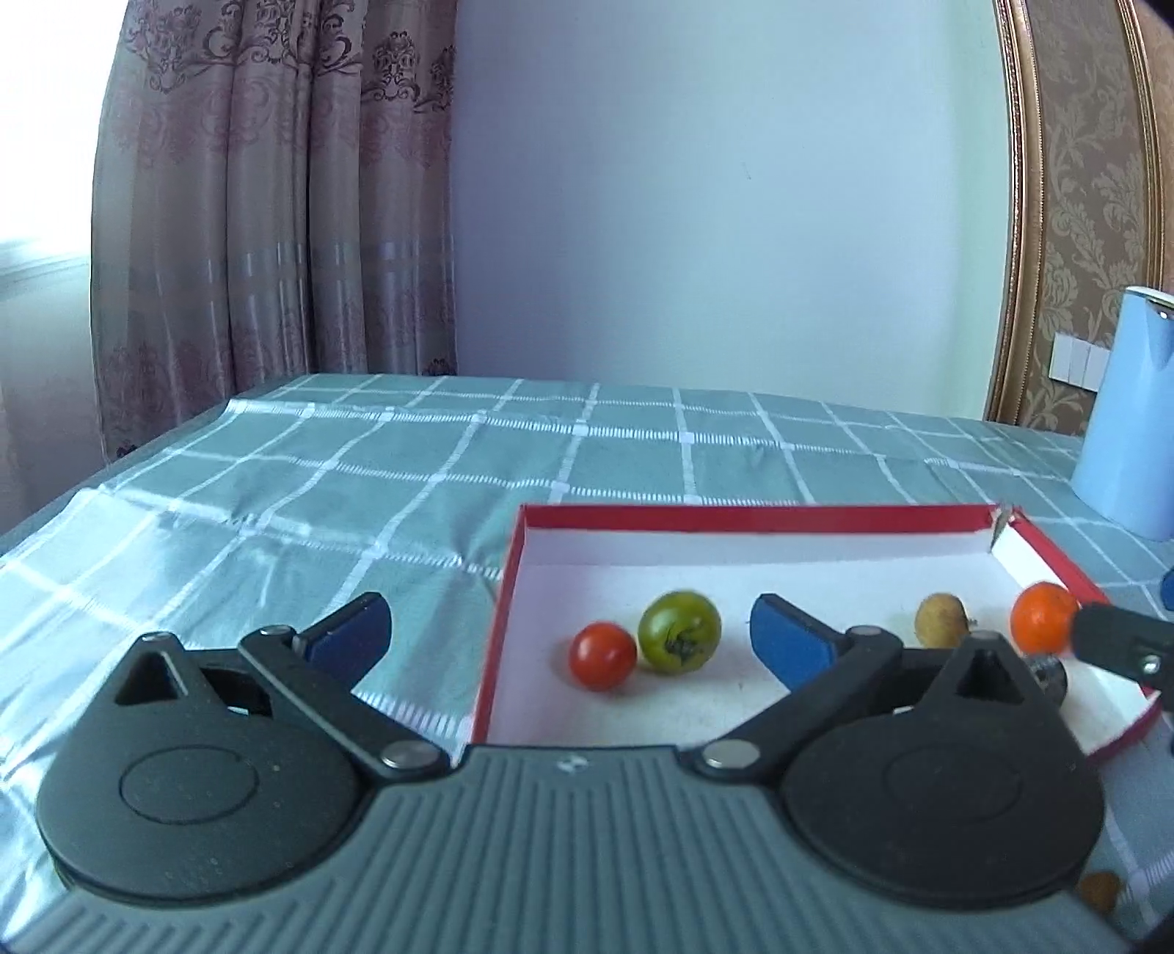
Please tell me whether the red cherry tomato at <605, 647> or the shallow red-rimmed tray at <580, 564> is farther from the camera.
the shallow red-rimmed tray
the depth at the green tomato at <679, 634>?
20.5 centimeters
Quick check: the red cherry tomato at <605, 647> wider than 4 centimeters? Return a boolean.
false
